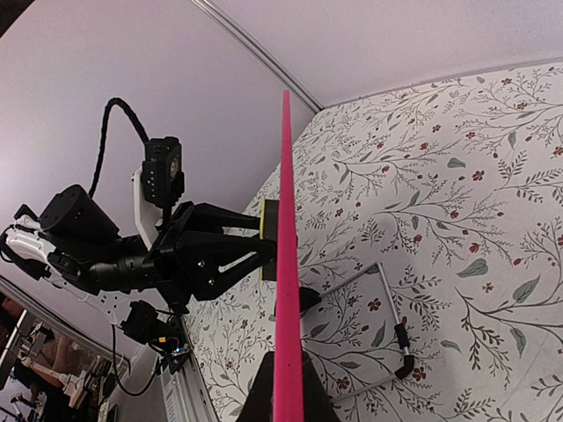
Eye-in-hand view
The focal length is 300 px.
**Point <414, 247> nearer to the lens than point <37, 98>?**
Yes

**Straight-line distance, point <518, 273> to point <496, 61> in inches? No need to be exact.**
15 in

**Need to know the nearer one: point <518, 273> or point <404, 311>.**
Point <518, 273>

